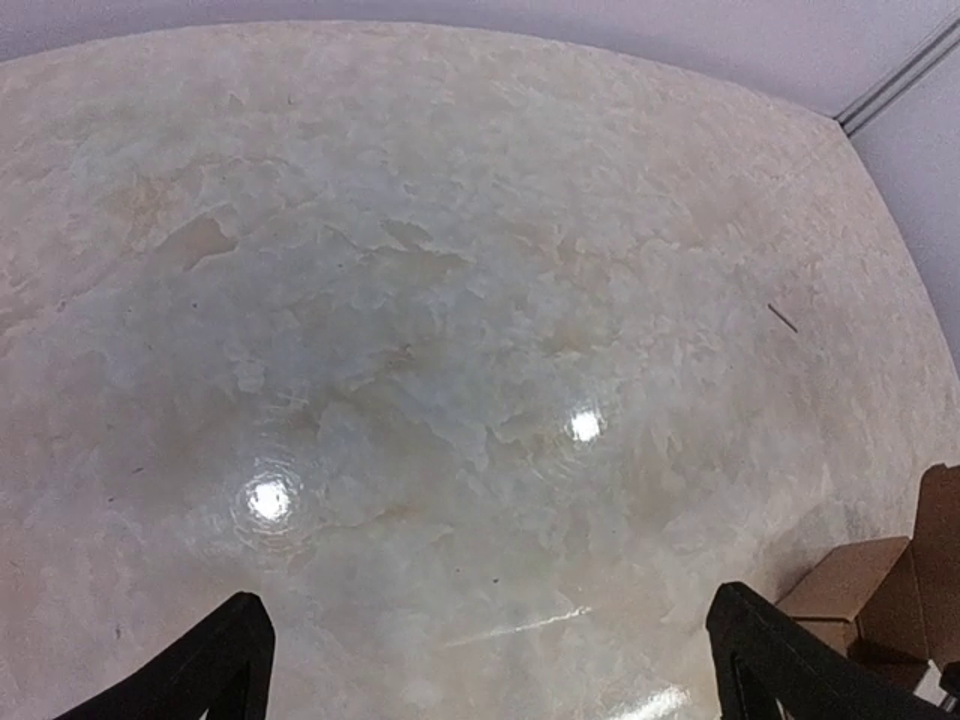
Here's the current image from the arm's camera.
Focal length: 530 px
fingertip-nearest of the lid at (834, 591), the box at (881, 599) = the lid
